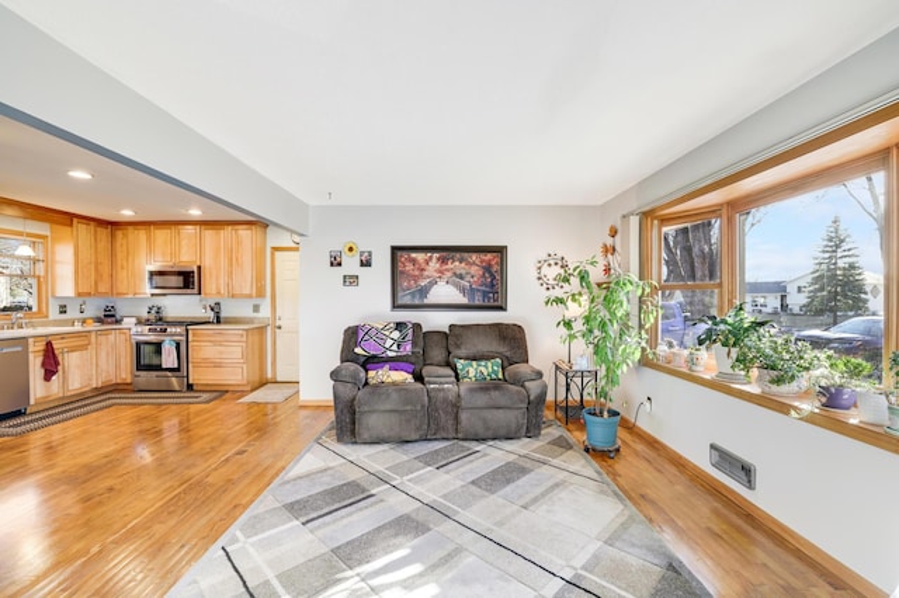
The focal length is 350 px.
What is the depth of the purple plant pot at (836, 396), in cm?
172.7
